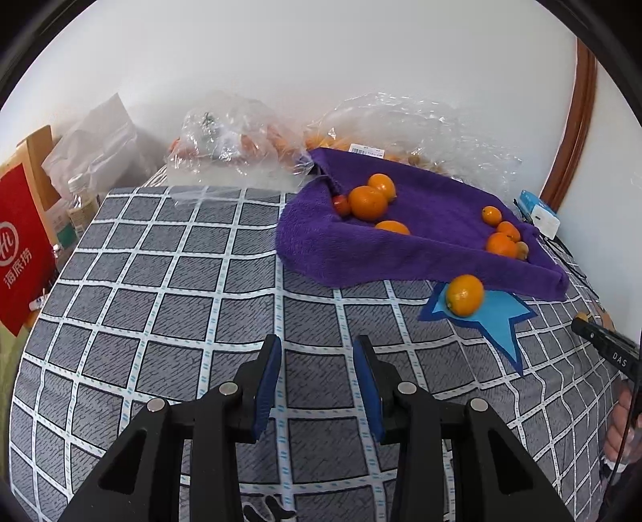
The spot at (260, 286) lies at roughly 164mm from the camera.
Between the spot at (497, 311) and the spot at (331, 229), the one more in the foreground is the spot at (331, 229).
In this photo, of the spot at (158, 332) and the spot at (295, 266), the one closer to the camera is the spot at (158, 332).
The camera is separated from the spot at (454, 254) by 180mm.
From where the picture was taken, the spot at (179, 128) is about 386mm away.
